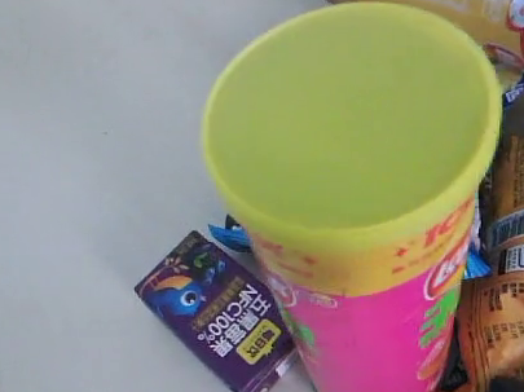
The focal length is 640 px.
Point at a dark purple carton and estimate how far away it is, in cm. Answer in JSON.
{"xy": [219, 308], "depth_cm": 33.9}
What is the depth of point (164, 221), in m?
0.419
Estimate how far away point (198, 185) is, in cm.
42.8
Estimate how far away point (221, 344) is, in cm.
32.8
